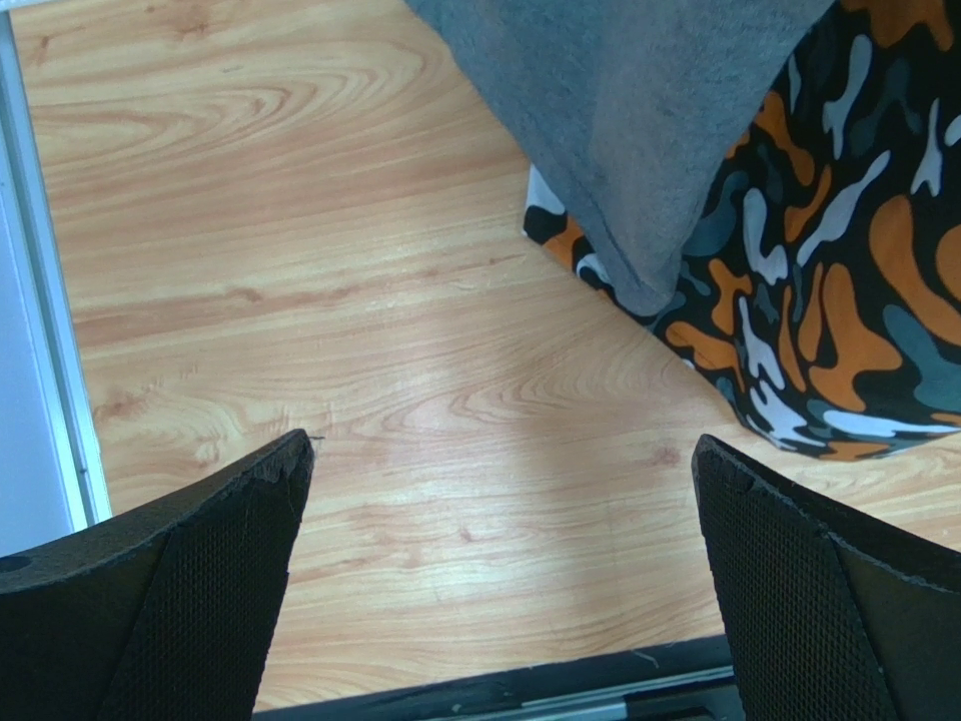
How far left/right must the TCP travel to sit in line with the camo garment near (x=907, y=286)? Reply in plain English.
To be in line with the camo garment near (x=907, y=286), the fingertips should slide 118 mm to the right.

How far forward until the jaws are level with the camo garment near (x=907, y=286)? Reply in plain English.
Ignoring sideways offset, the camo garment near (x=907, y=286) is ahead of the fingertips along the gripper's axis by 59 mm.

